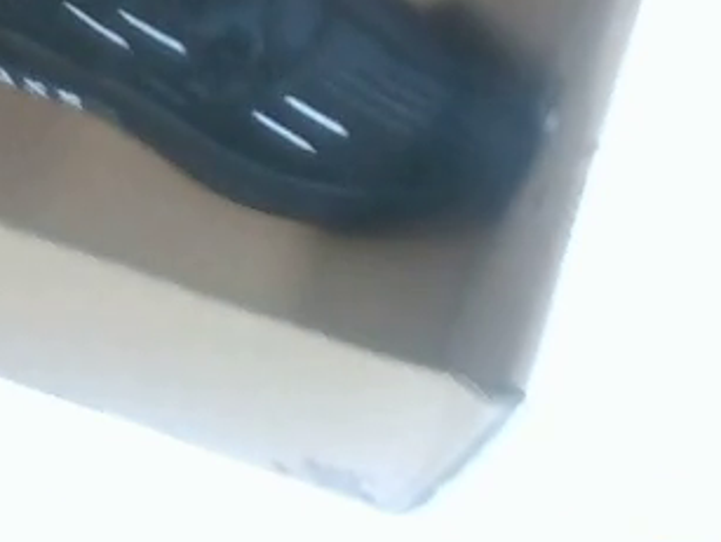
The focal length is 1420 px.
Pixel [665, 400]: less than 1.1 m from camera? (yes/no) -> Yes.
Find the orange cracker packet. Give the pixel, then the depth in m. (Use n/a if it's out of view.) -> n/a
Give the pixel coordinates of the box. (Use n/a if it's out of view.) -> [146, 343]
